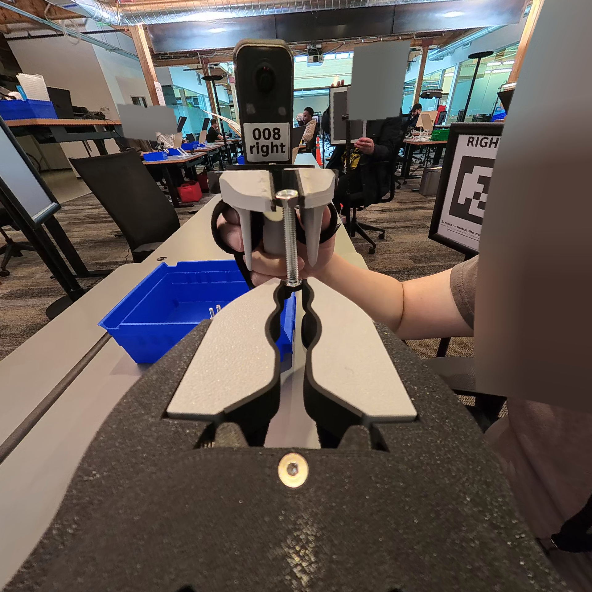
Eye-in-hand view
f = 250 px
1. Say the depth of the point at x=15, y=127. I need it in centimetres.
162.3
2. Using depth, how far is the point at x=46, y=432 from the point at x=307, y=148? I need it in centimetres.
361.7
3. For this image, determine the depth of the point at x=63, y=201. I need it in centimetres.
489.2
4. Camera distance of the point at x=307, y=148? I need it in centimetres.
323.7
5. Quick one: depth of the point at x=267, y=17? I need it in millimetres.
4562
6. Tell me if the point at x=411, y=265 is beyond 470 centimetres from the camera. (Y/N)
N
